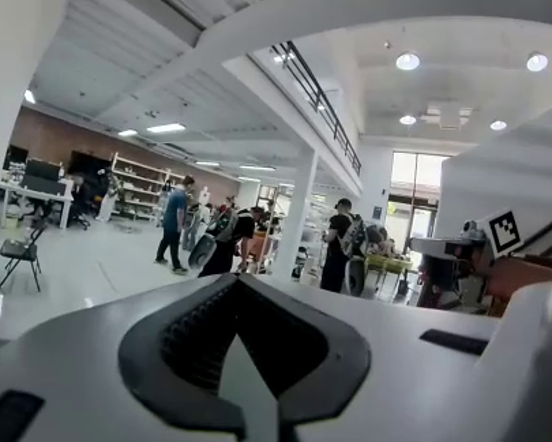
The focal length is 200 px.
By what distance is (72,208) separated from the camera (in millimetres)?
3025

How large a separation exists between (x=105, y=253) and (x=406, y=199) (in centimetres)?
869.9

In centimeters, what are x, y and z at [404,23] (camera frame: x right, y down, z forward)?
(310.2, -398.3, 299.8)

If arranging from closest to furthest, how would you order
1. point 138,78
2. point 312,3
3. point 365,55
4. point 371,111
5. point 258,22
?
point 312,3
point 258,22
point 138,78
point 365,55
point 371,111

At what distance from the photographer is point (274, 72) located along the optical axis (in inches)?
71.48

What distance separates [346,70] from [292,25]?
16.367 ft

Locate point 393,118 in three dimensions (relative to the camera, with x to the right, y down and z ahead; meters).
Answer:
(4.559, -3.579, 6.822)

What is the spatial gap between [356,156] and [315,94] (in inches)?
154.52

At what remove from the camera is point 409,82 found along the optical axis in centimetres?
483.9

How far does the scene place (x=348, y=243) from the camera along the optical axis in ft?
9.536

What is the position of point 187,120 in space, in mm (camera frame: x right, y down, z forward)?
(-1693, -1919, 3415)

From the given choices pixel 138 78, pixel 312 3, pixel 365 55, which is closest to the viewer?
pixel 312 3

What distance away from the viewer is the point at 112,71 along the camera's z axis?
68.05 inches

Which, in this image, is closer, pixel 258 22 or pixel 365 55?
pixel 258 22

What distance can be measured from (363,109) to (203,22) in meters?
7.137

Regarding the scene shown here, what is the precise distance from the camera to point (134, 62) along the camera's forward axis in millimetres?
1579

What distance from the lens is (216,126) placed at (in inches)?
139.76

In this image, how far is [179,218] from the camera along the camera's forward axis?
10.862 feet

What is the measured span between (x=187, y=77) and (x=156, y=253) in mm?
3430

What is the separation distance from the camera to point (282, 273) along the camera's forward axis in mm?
3577

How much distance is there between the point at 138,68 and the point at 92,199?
333.7 cm

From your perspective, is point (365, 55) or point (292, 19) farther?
point (365, 55)

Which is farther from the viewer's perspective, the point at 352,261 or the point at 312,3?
the point at 352,261
